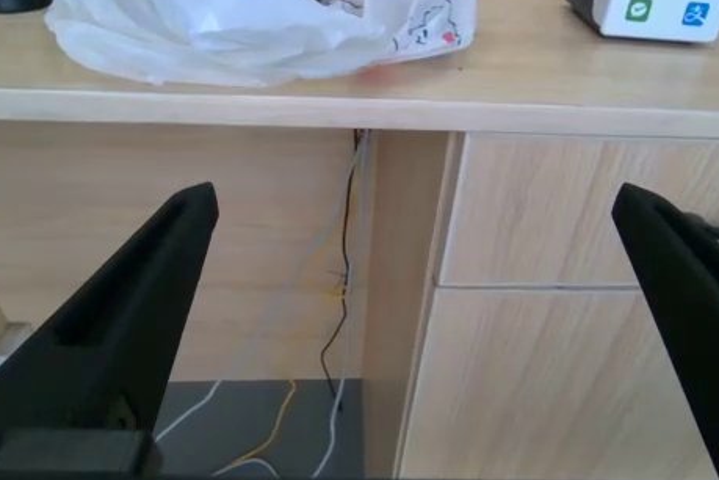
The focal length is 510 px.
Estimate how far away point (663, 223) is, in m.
0.114
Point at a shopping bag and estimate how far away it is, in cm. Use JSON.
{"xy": [226, 7], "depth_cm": 22.6}
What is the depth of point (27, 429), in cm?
6.4
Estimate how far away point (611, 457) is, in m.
0.601
